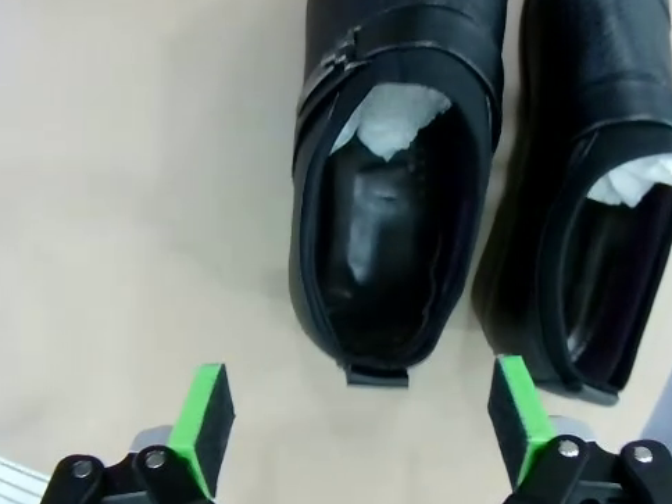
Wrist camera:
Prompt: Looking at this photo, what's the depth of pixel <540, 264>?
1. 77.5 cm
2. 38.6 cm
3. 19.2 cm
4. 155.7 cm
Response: 3

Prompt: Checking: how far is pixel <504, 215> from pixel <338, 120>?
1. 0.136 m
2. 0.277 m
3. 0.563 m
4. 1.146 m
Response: 1

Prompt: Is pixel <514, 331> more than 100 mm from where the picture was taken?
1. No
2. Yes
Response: 2

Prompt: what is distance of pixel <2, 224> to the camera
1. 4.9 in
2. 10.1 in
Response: 2

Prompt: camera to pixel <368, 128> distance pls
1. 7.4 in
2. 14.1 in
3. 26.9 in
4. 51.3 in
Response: 1

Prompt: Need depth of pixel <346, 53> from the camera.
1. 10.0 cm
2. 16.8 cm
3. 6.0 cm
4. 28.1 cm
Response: 2

